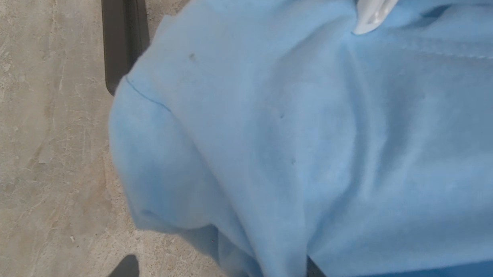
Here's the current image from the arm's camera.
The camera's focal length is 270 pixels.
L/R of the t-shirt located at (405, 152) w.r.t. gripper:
right
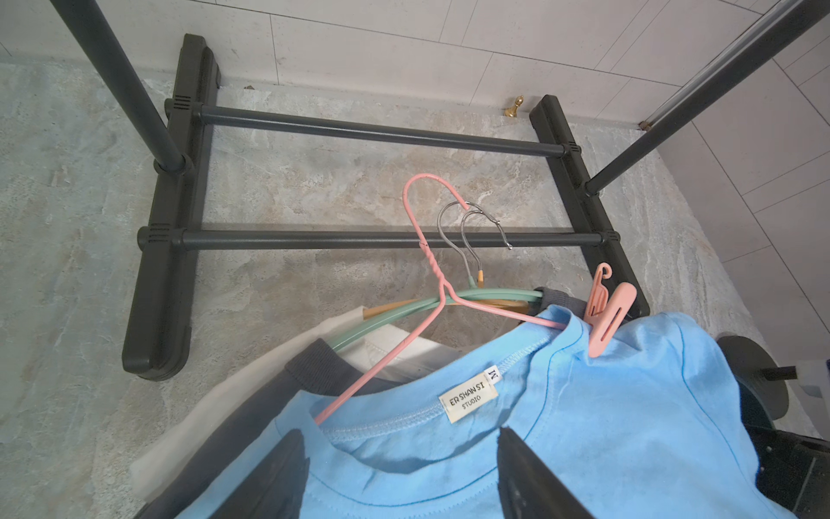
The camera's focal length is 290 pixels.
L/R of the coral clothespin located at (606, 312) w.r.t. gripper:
right
